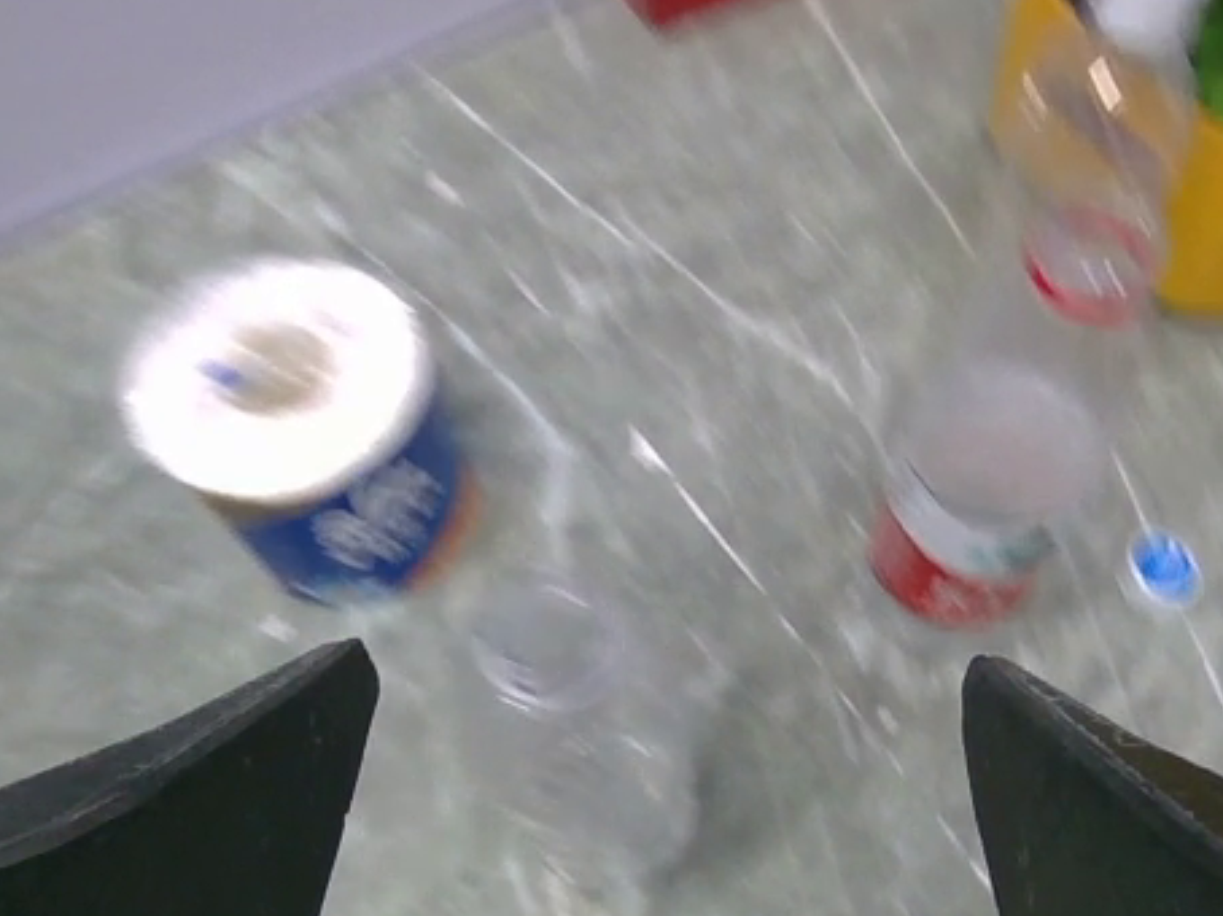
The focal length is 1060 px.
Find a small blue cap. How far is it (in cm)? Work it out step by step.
Position in the image: (1167, 575)
Edges: (1166, 532), (1166, 607)
Size in pixels = 607 - 532 = 75 px
Actual size ≈ 3.3 cm
Distance = focal length · actual size / size in pixels = 1060 · 3.3 / 75 = 46.6 cm
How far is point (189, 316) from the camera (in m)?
0.382
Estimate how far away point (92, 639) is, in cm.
44.2
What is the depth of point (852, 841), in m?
0.409
